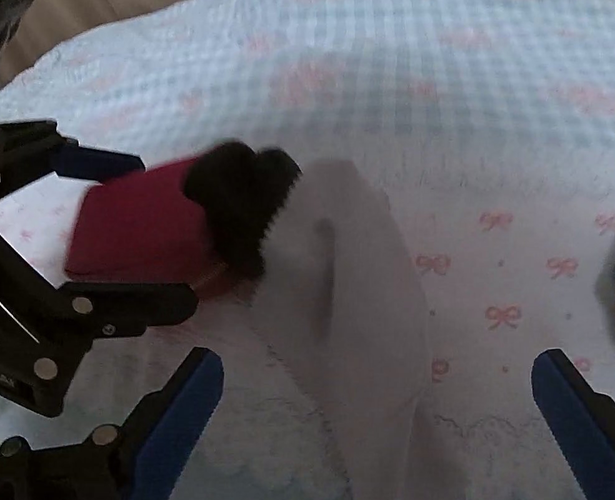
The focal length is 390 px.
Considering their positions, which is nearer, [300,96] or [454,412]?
[454,412]

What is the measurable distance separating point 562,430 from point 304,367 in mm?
100

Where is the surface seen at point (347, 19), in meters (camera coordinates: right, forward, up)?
(0.028, 0.298, 0.206)

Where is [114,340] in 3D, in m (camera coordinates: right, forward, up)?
(-0.103, 0.179, -0.046)

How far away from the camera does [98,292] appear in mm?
120

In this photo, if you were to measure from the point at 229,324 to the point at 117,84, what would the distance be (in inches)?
13.06

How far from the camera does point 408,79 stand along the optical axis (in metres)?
0.24

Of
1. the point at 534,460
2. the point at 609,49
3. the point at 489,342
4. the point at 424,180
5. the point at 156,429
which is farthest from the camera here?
the point at 609,49

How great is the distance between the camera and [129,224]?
0.550ft

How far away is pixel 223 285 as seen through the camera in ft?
0.58

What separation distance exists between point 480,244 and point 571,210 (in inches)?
2.11

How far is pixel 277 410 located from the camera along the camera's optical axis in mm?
144

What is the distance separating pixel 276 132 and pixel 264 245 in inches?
4.35

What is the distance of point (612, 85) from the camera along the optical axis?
192mm

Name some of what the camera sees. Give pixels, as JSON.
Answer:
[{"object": "pale grey sock", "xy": [367, 317]}]

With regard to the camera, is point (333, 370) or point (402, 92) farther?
point (402, 92)

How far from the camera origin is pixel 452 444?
0.12 metres

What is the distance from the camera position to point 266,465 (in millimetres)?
132
